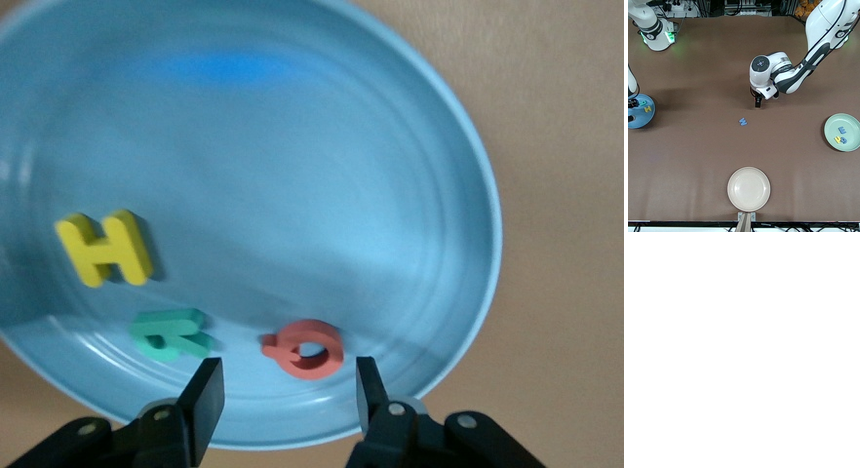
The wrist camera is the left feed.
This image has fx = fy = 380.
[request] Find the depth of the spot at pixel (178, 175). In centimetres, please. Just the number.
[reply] 14.2
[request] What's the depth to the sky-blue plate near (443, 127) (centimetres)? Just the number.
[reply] 11.5
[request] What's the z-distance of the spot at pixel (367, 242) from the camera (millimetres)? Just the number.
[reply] 152
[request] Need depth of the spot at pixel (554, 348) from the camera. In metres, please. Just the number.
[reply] 0.175
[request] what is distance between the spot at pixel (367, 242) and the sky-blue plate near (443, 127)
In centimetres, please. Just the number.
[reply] 5.4
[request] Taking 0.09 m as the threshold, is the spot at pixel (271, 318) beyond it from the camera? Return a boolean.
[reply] true
